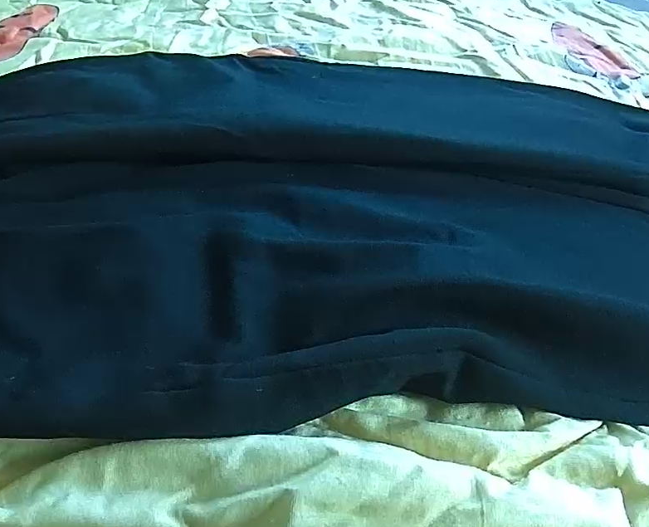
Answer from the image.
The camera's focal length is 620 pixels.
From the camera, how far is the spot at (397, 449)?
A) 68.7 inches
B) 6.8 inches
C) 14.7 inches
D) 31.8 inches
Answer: B
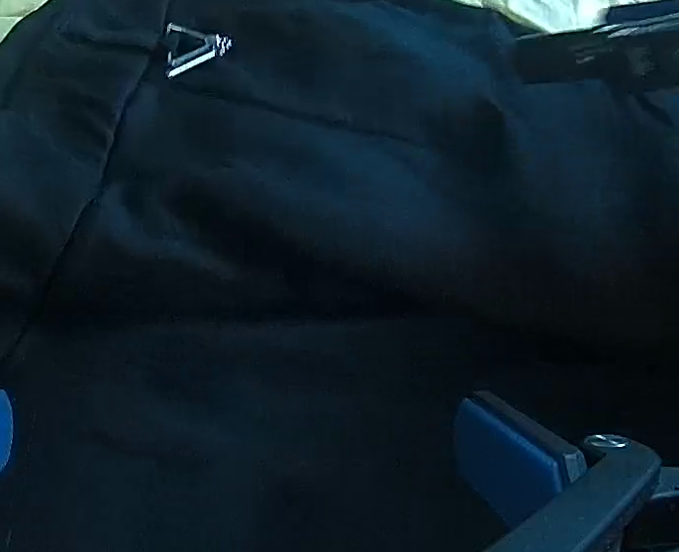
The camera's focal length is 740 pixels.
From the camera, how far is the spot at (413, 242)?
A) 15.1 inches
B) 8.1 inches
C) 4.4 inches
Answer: B
